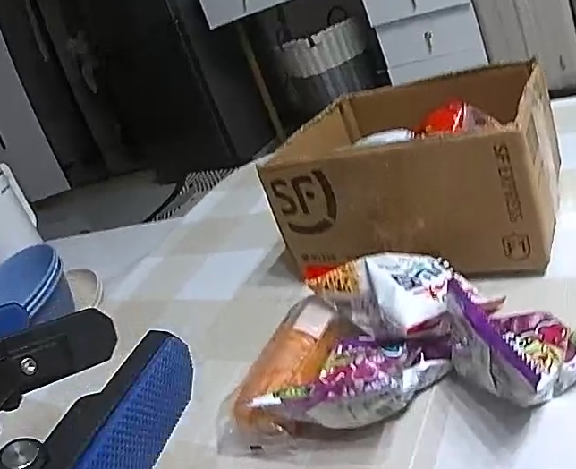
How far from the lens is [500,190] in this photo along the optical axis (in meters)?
0.319

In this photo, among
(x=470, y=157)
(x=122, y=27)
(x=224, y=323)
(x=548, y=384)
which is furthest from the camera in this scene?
(x=122, y=27)

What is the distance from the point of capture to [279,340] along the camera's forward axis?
35.3cm

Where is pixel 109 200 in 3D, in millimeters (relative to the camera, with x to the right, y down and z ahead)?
(-905, -150, 2664)

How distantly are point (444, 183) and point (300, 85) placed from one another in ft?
5.768

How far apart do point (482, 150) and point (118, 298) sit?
0.430 m

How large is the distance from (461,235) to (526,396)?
0.146 m

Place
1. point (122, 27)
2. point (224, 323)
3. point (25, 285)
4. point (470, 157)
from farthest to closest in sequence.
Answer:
1. point (122, 27)
2. point (25, 285)
3. point (224, 323)
4. point (470, 157)

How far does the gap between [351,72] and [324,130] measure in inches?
61.35

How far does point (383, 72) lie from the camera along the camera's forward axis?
197.5 centimetres

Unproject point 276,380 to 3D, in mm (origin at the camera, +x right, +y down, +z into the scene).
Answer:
(-9, 87, 320)

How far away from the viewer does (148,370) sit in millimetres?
97

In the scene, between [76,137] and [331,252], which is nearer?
[331,252]

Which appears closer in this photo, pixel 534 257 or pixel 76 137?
pixel 534 257

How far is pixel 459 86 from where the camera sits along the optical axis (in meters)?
0.451

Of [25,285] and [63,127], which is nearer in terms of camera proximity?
[25,285]

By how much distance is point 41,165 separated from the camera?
10.165 ft

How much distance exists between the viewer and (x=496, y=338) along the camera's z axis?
23.9cm

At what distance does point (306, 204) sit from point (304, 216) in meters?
0.011

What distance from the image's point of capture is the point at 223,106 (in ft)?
7.282

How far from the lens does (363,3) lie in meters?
1.878

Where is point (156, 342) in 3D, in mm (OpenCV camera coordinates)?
(-26, 21, 105)

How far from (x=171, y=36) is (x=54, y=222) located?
49.32 inches
